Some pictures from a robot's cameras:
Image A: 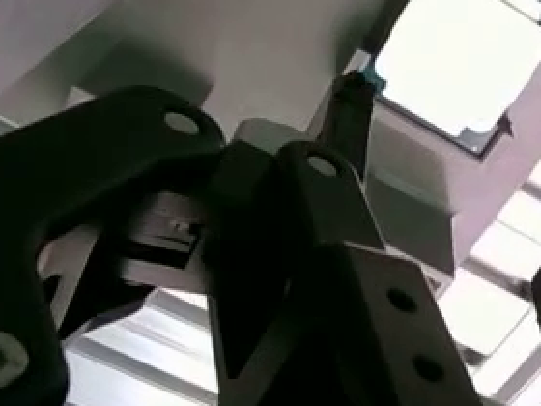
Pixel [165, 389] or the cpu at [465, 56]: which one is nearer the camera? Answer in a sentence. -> Depth-wise, of pixel [165, 389] and the cpu at [465, 56], the nearer is the cpu at [465, 56].
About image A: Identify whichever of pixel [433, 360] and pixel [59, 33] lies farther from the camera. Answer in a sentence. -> Comparing pixel [433, 360] with pixel [59, 33], the object at greater depth is pixel [59, 33].
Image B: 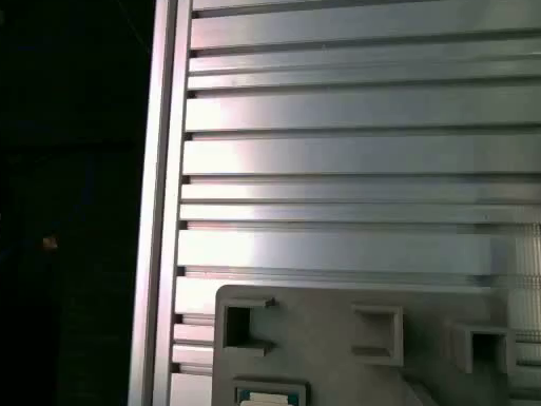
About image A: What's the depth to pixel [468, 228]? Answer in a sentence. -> From where the picture was taken, pixel [468, 228] is about 27.1 centimeters away.
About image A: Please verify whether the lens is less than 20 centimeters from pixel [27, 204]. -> yes
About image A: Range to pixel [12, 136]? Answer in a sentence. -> Pixel [12, 136] lies at roughly 10.0 centimeters from the camera.
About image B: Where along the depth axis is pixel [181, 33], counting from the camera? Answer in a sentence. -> The distance from the camera to pixel [181, 33] is 36.1 centimeters.
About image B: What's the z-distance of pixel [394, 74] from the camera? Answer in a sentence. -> Along the camera's viewing axis, pixel [394, 74] is 34.6 centimeters out.
